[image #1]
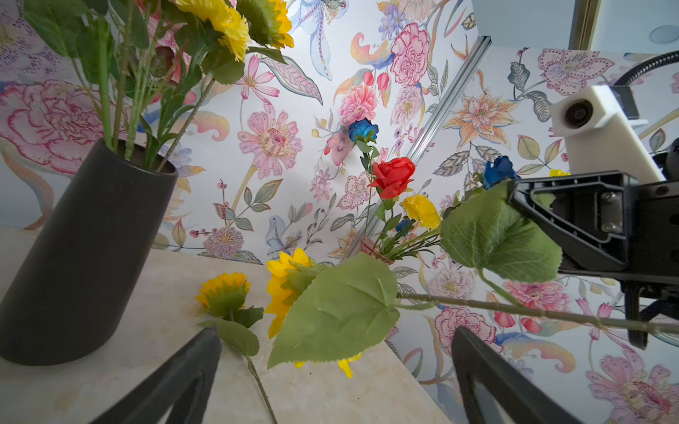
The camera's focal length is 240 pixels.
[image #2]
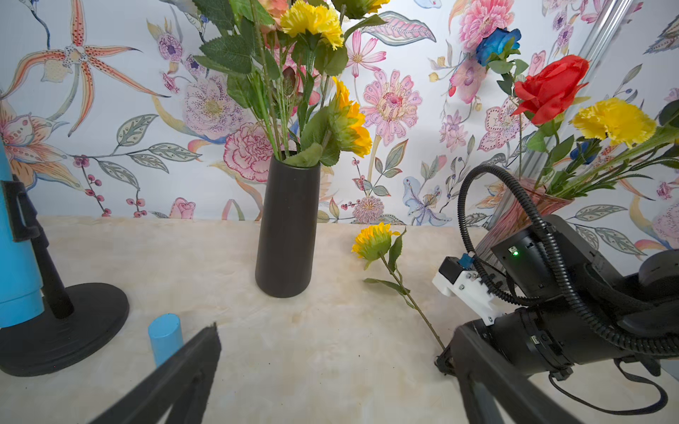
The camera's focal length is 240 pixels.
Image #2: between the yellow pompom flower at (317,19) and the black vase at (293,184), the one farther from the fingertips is the yellow pompom flower.
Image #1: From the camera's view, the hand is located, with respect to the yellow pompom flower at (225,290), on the right.
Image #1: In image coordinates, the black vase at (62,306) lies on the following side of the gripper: left.
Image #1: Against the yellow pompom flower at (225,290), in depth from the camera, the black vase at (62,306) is closer.
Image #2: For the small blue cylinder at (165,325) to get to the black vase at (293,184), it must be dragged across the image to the right.
